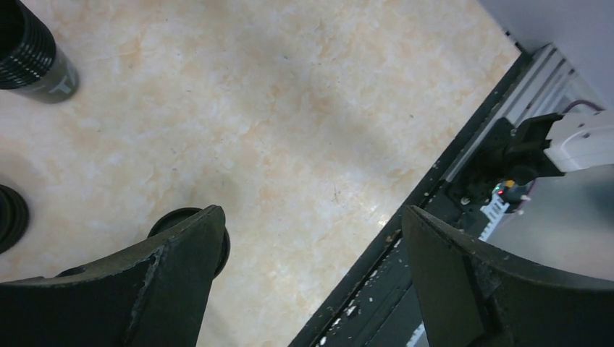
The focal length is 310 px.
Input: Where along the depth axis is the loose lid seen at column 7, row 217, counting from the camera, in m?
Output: 0.342 m
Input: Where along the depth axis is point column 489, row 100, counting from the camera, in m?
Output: 0.598 m
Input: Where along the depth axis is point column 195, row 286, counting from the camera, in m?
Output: 0.113 m
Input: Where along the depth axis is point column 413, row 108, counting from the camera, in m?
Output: 0.546 m
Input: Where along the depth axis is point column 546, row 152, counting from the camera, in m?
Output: 0.419 m
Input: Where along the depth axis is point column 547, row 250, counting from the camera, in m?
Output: 0.581 m
